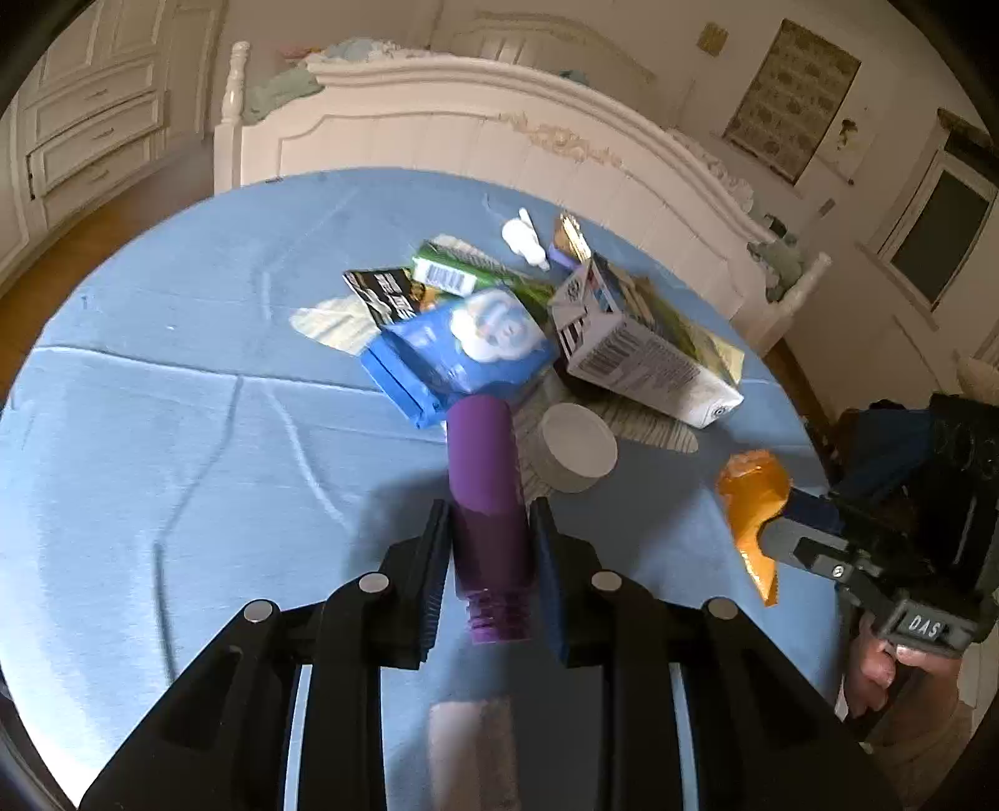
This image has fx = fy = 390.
Based on the image, is the purple bottle more than 0.9 centimetres across?
1. Yes
2. No
1
Hey, the place where the blue pouch @ (476, 344) is: how would the purple bottle @ (494, 556) have to move to get there, in the camera's left/right, up/down and forward/back?
1. left: 0.7 centimetres / up: 6.9 centimetres / forward: 5.3 centimetres
2. left: 0.7 centimetres / down: 6.9 centimetres / forward: 5.3 centimetres
1
Relative to where the blue pouch is, is the white bed footboard @ (529, 130) farther from the lens or closer to it?
1. closer
2. farther
2
For moving the blue pouch to the white bed footboard @ (529, 130), state the direction in the image: up or down.
1. up
2. down
1
